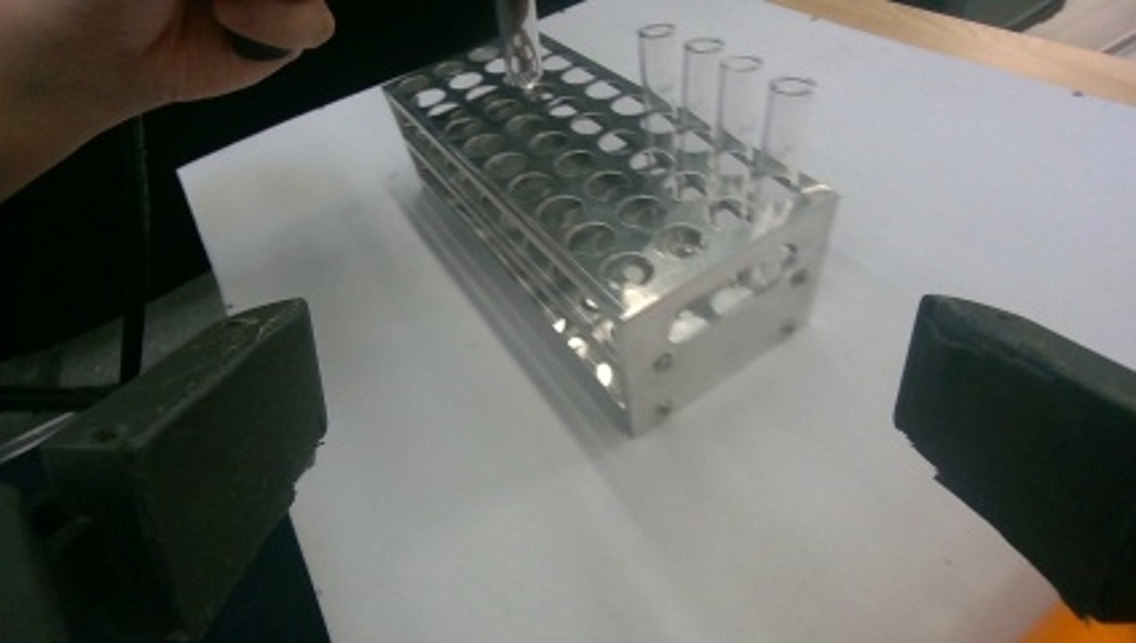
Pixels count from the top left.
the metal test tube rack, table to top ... 0.074 metres
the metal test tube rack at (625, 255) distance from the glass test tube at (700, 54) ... 0.086 metres
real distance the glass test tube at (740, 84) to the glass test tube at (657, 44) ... 0.047 metres
